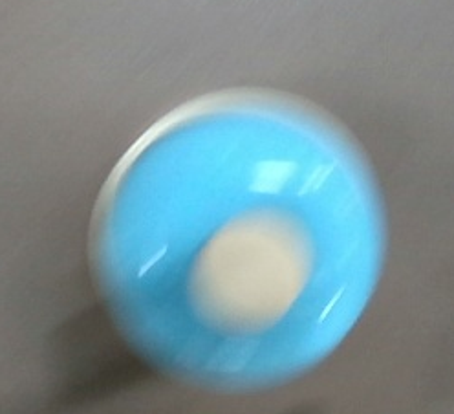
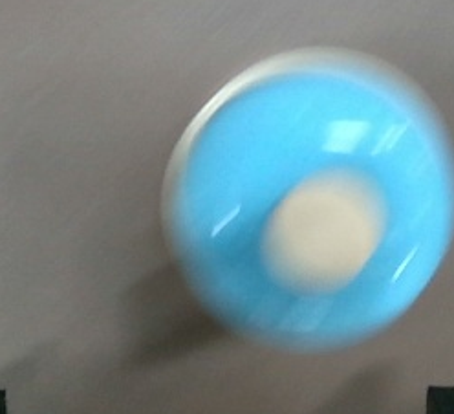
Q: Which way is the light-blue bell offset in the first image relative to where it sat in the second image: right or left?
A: Left
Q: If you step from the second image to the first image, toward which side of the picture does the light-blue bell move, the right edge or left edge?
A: Left edge
